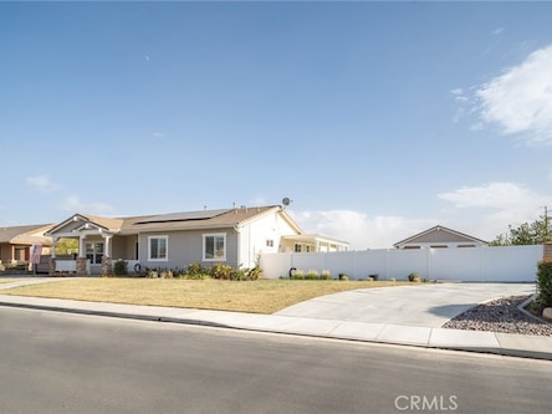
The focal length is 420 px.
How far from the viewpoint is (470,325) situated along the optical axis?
10029mm

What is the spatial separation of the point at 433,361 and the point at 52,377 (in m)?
6.14

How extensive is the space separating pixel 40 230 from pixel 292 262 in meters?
35.8

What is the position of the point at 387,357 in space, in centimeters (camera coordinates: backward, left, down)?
(-757, -200, 271)

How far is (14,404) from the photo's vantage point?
5.24 metres

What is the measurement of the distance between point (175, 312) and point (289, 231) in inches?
779

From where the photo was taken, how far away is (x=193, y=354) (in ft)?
25.4

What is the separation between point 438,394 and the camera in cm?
559

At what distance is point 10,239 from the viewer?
1751 inches

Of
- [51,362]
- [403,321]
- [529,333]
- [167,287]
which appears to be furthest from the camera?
[167,287]

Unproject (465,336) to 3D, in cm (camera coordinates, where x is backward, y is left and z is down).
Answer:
(-897, -405, 277)

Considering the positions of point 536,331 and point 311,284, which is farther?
point 311,284

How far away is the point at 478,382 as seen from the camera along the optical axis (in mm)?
6077

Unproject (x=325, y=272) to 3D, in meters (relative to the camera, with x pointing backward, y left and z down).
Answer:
(-24.78, -2.89, 3.89)

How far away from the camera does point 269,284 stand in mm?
20315

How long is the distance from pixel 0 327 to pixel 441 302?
12580 mm

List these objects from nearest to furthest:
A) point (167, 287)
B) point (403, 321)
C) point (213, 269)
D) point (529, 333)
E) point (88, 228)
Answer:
point (529, 333)
point (403, 321)
point (167, 287)
point (213, 269)
point (88, 228)

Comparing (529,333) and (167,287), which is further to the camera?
(167,287)

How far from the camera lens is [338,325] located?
1052 cm

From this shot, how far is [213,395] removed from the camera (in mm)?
5504

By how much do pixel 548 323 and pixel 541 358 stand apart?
2830 millimetres

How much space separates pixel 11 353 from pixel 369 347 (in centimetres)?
681
